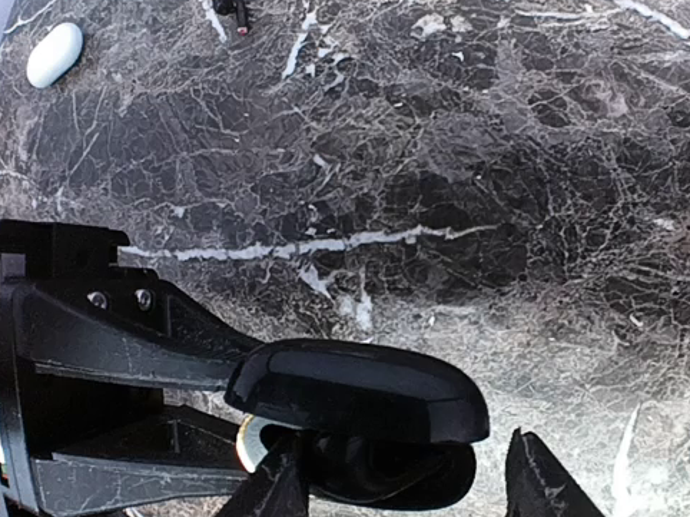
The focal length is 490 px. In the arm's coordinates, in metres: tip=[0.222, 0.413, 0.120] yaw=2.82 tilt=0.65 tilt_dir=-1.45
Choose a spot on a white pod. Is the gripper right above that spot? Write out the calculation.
White pod: at (57, 50)
Going straight down, the gripper lands at: (407, 458)
Error right in the picture ≈ -0.311 m
Error up in the picture ≈ 0.202 m
Picture right, in the arm's axes = (cos(yaw), sin(yaw)) = (cos(2.82), sin(2.82)) = (-0.949, 0.316)
Picture up, in the arm's axes = (-sin(yaw), cos(yaw)) = (-0.316, -0.949)
Move = error right × picture right + error up × picture up = -0.311 × (-0.949, 0.316) + 0.202 × (-0.316, -0.949) = (0.231, -0.290) m
Target = tip + move = (0.222, 0.413) + (0.231, -0.290) = (0.453, 0.123) m
Length of the move = √(0.231² + (-0.290)²) = 0.371 m
Lined up (within 0.02 m)? 0.371 ≥ 0.02, so no
